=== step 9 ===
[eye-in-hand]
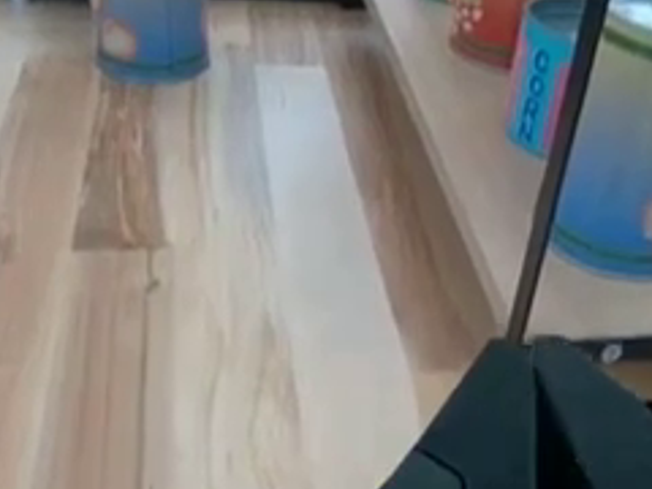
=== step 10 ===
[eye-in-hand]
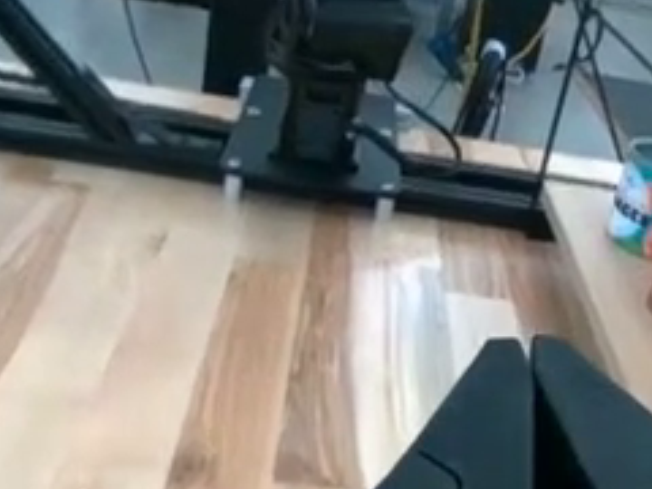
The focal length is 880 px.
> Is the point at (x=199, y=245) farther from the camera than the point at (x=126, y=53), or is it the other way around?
point at (x=126, y=53)
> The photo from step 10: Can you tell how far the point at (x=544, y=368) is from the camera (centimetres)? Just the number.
9.3
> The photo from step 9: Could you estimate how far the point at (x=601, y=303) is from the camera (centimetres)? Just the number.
31.5
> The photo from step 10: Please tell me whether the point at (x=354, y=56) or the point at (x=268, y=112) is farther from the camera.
point at (x=268, y=112)
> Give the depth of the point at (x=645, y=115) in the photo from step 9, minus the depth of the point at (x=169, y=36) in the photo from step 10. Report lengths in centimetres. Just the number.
-80.9
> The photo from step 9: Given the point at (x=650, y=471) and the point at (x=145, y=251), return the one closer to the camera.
point at (x=650, y=471)
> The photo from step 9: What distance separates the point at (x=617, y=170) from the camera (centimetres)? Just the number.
30.3
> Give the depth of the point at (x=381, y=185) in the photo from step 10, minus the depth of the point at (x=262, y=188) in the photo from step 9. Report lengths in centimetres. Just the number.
19.1
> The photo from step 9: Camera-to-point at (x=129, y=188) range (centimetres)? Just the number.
43.6
